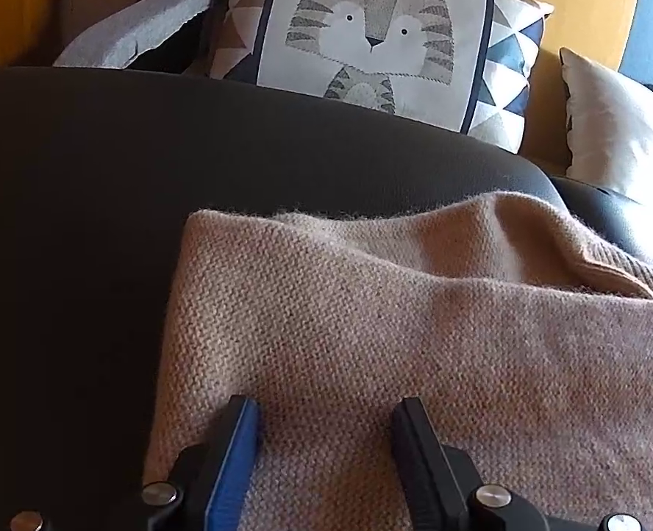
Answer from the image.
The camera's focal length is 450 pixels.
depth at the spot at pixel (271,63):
614 mm
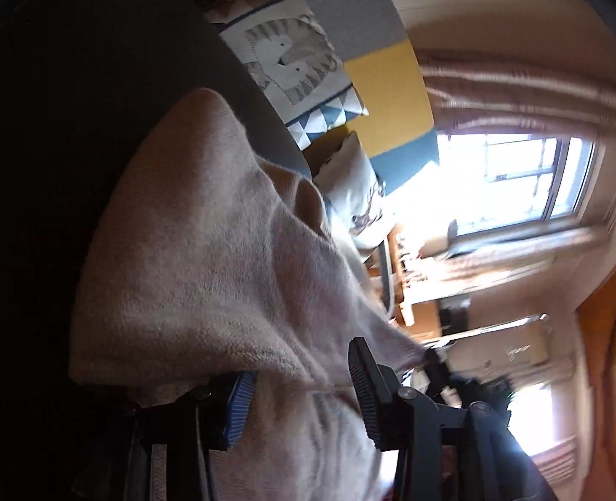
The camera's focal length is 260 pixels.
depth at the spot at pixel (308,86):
572 mm
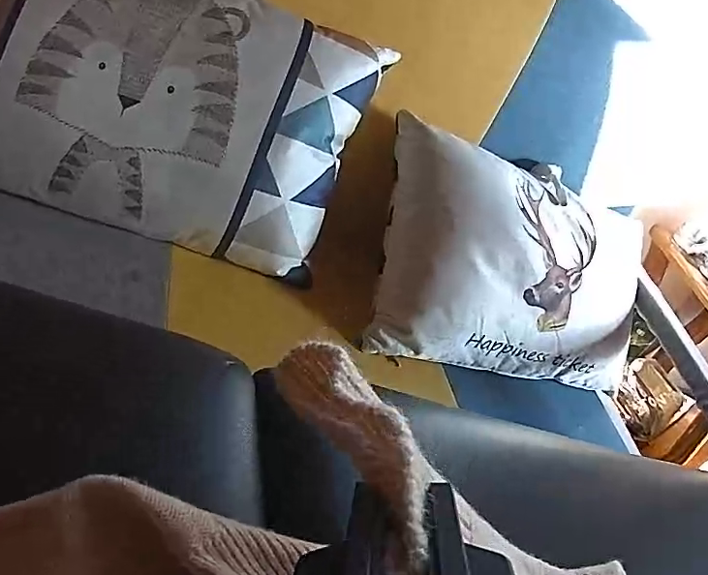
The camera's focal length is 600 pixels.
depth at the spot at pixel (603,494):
416 mm
